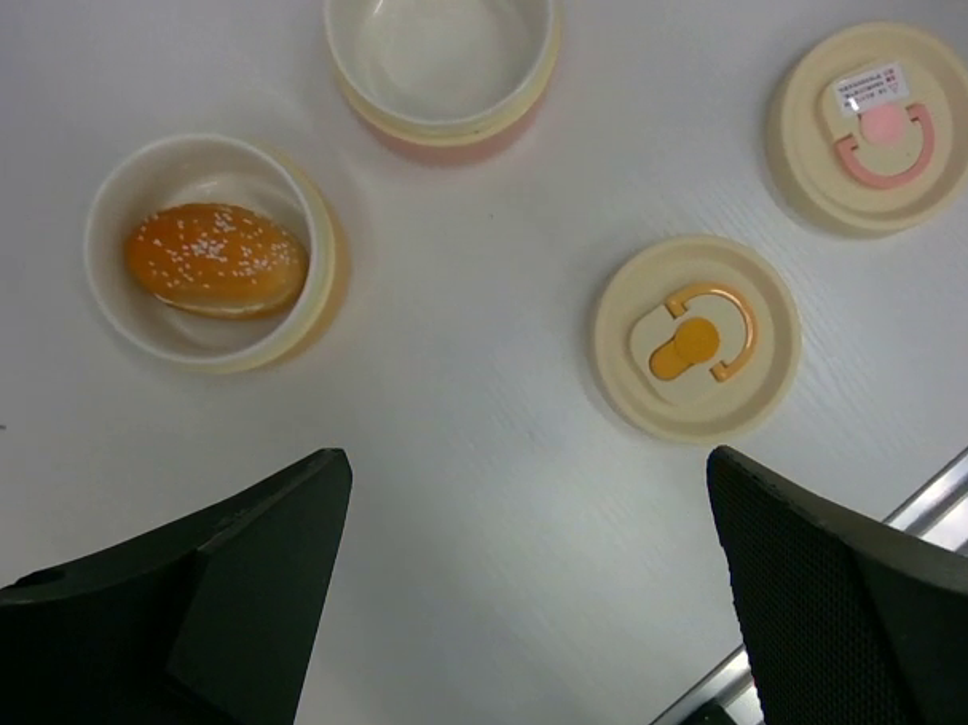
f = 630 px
The Euclidean distance from the gripper fingertips to the sesame bun located at (217, 262) is 8.1 in.
